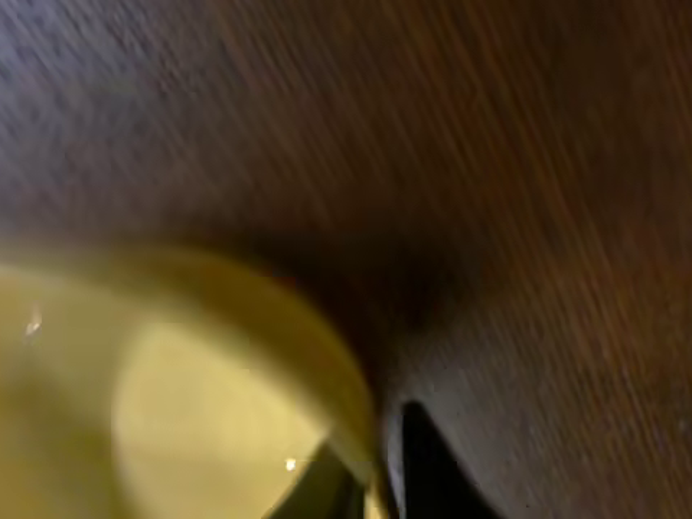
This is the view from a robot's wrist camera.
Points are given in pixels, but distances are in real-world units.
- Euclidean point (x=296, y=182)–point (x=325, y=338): 3.7 centimetres
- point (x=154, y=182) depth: 10.7 centimetres
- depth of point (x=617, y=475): 11.3 centimetres
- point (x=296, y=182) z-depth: 10.2 centimetres
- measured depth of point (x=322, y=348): 11.3 centimetres
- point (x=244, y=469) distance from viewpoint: 12.3 centimetres
